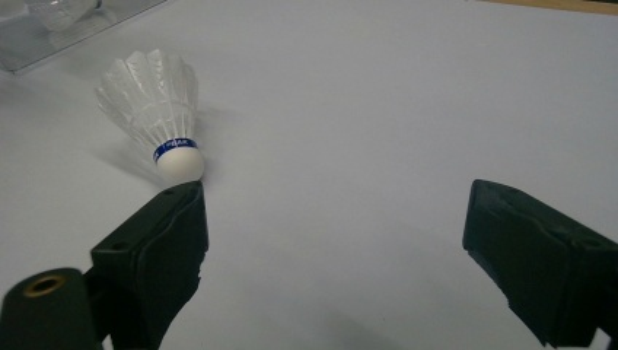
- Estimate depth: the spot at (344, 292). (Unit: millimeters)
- 143 mm
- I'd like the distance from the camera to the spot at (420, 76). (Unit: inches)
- 10.2 in
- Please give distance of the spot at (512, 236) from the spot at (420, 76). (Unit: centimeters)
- 21.0 cm
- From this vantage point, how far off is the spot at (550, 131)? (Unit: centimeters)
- 20.8 cm
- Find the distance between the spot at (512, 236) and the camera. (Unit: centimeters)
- 7.7 cm
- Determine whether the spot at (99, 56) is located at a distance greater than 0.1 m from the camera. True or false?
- true
